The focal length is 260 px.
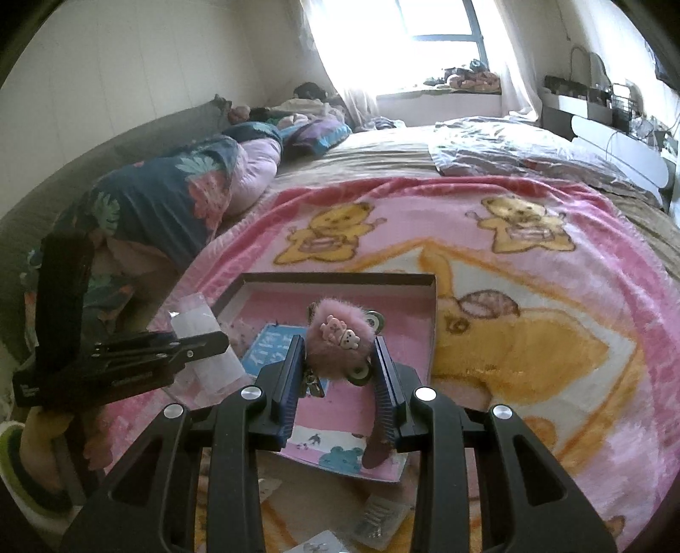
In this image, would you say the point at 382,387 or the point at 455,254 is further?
the point at 455,254

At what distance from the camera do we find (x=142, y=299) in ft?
1.744

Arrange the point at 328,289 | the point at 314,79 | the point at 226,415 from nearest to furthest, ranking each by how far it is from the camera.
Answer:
the point at 226,415 → the point at 328,289 → the point at 314,79

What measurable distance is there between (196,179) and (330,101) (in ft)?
7.042

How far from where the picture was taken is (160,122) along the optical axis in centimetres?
121.2

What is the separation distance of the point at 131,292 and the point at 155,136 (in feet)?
4.361

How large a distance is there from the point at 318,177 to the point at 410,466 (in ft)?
2.918

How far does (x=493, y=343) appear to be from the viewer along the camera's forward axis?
0.776ft

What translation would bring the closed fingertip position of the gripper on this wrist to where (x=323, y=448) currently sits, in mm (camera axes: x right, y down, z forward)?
(-13, 116, 70)

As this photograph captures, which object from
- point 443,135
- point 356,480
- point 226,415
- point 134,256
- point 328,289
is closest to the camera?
point 226,415

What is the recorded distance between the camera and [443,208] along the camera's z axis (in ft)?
1.543

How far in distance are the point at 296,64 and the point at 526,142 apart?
7.830 ft

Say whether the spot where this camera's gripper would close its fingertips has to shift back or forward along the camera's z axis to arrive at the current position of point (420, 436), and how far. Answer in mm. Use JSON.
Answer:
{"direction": "back", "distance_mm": 68}

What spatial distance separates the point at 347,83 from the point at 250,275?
2.522 m

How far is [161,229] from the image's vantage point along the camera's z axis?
0.447m

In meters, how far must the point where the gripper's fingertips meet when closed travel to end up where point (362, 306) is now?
0.202

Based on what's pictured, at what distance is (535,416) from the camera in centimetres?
15.9

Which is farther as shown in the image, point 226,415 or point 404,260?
point 404,260

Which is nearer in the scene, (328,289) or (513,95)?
(328,289)

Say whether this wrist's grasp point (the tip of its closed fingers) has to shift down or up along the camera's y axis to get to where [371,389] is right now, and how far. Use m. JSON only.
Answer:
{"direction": "down", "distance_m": 0.070}

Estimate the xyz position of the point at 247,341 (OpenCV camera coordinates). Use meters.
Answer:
(-0.122, 0.083, 0.331)

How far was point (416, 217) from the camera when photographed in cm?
47.0

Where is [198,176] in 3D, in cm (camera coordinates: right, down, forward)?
(-32.4, -24.2, 51.4)

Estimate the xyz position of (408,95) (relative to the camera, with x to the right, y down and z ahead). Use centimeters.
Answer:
(71.2, -183.5, 205.8)

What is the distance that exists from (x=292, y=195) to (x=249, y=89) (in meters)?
2.286

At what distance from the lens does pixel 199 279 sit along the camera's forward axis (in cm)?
49.9

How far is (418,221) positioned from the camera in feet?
1.496
